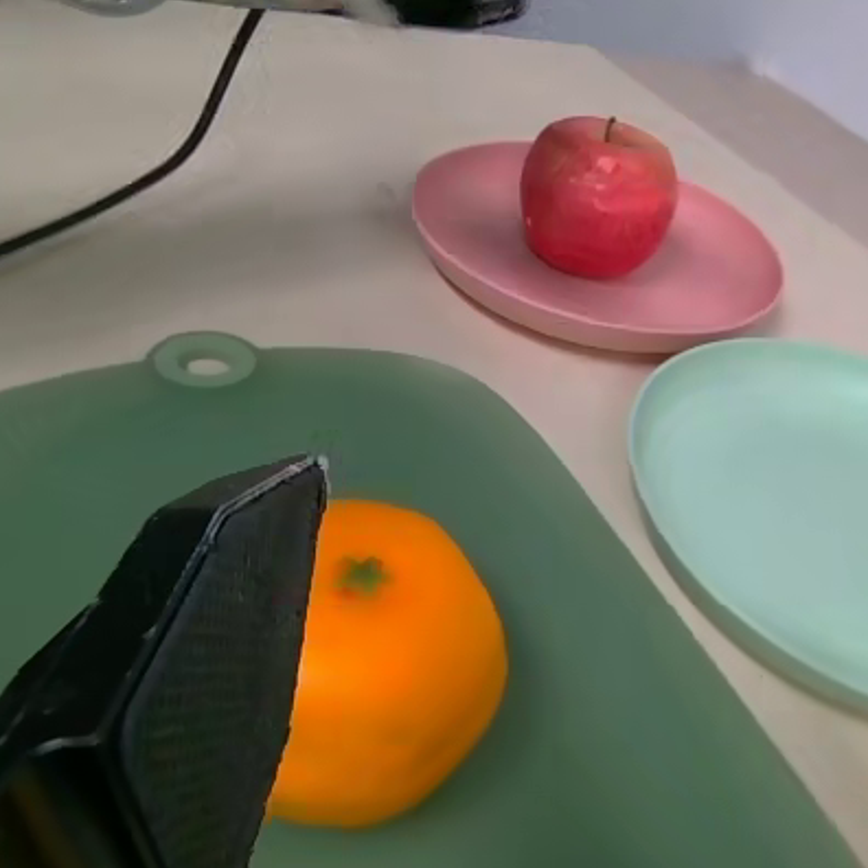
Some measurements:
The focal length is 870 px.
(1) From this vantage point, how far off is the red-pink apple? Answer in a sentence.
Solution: It's roughly 404 millimeters from the lens.
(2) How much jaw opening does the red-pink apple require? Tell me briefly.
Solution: Roughly 77 millimeters.
